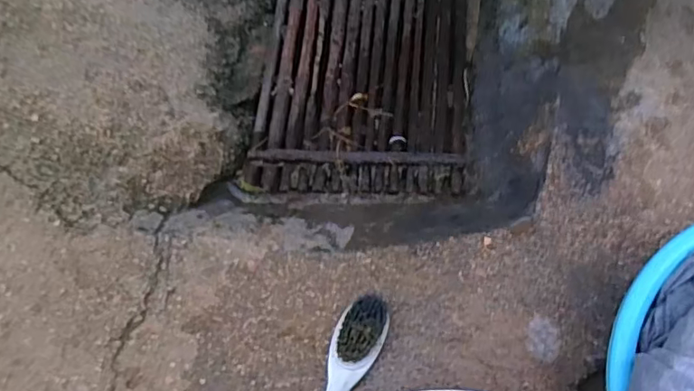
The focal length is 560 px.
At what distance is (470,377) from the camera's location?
0.541 metres

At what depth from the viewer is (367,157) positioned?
28.87 inches

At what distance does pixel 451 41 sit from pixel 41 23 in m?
0.533

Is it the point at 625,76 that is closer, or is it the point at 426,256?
the point at 426,256

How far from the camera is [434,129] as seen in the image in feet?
2.460

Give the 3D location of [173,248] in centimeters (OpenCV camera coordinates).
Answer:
(-18.3, 5.9, 63.8)

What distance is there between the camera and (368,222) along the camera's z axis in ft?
2.230

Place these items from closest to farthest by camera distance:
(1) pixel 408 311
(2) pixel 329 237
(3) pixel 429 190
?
1. (1) pixel 408 311
2. (2) pixel 329 237
3. (3) pixel 429 190

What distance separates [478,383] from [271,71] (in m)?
0.508

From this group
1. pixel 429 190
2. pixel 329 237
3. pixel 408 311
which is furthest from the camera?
pixel 429 190

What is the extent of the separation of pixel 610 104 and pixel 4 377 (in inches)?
27.77

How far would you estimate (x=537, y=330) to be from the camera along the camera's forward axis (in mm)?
554

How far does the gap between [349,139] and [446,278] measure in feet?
0.822

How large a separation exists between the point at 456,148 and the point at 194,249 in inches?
13.61

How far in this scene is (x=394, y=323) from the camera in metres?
0.580

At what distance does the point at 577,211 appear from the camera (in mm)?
606

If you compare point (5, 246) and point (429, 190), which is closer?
point (5, 246)

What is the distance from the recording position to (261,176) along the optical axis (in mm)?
744

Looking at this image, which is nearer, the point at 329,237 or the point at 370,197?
the point at 329,237

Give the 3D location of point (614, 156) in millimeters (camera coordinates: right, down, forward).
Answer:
(314, -47, 628)

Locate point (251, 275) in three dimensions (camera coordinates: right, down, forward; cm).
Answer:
(-9.9, 8.8, 61.9)

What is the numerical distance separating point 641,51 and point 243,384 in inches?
24.33

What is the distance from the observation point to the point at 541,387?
1.718ft
